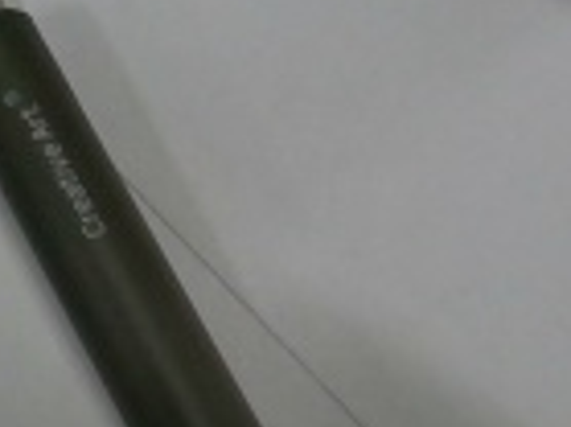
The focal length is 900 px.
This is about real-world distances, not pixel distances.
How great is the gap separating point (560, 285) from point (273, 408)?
0.174 ft

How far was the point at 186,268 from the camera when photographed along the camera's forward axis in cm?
15.6

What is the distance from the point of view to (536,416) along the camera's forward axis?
14.8 centimetres

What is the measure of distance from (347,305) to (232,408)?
0.029 metres

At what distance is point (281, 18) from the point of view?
171mm

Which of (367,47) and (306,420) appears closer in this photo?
(306,420)

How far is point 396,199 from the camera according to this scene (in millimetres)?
160

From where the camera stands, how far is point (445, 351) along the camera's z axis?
152 mm

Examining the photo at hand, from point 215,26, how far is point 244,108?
0.018 meters

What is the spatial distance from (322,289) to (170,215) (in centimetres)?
3.0

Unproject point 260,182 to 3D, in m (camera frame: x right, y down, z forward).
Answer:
(-0.005, -0.005, 0.161)

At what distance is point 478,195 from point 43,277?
78 millimetres

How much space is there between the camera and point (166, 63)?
0.168 meters

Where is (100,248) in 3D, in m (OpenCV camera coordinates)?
(-0.030, 0.006, 0.140)

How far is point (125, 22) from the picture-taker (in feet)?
0.562

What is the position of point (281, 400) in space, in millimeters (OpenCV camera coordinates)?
(-1, 32, 149)

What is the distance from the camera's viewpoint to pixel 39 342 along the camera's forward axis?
0.499 feet

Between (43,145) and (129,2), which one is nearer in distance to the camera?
(43,145)

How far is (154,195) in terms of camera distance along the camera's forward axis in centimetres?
16.0

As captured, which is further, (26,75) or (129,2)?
(129,2)

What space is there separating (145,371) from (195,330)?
1.0 cm
